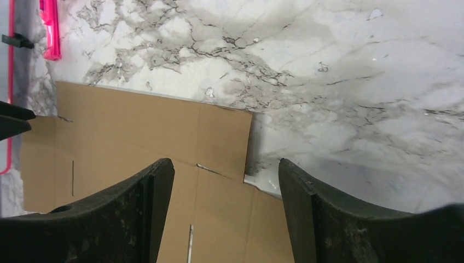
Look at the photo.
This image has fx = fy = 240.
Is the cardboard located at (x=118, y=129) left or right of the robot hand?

Left, as far as I can tell.

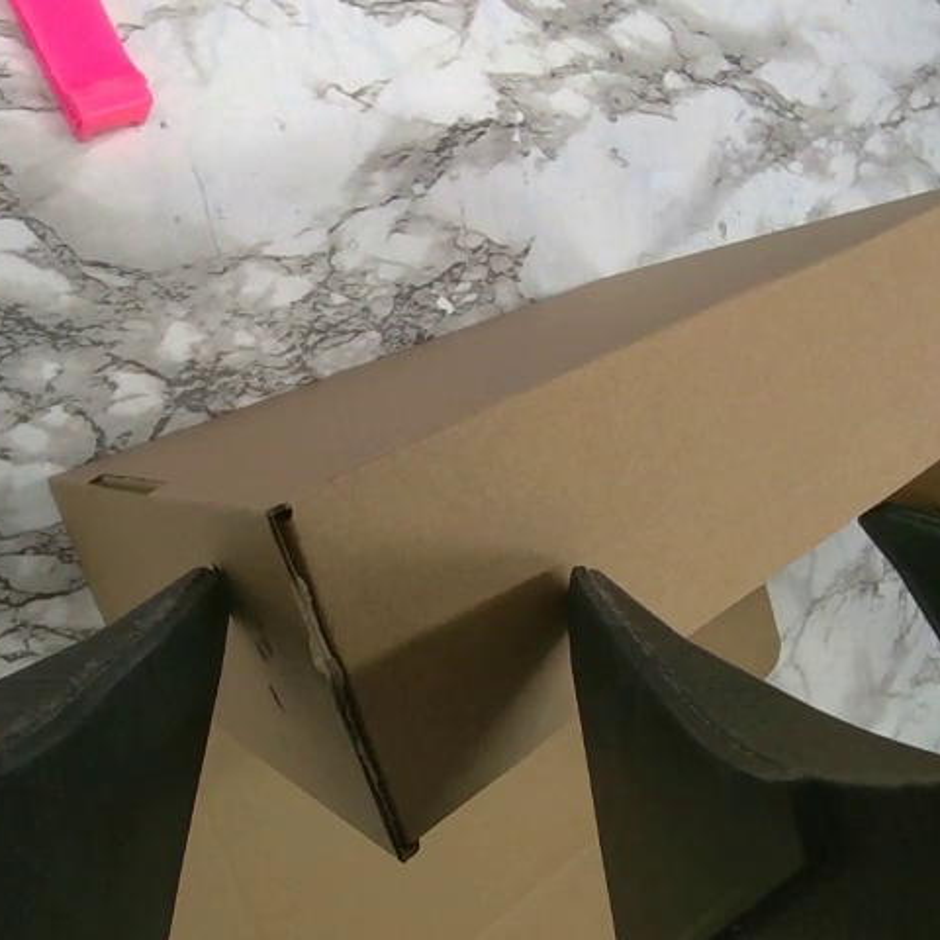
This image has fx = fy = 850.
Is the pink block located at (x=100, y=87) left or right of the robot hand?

Left, as far as I can tell.

